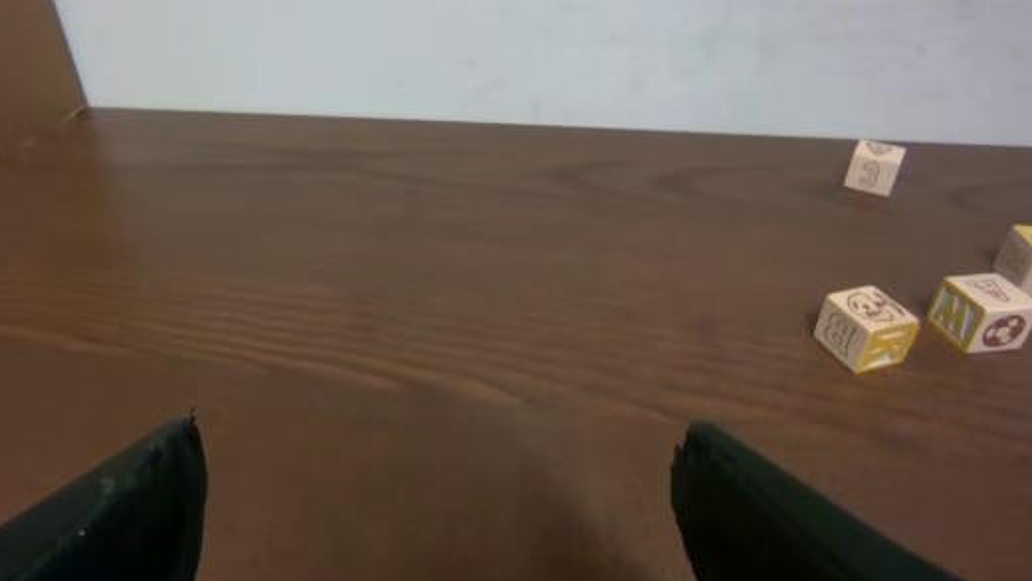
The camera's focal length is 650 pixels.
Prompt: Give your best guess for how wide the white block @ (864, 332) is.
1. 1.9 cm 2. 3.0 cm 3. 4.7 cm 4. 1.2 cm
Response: 3

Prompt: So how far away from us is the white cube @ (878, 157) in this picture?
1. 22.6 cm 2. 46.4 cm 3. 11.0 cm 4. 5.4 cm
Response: 2

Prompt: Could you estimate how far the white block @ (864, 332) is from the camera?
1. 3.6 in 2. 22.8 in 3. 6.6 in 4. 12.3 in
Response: 4

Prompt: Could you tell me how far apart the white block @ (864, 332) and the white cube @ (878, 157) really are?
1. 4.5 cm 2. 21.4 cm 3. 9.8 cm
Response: 2

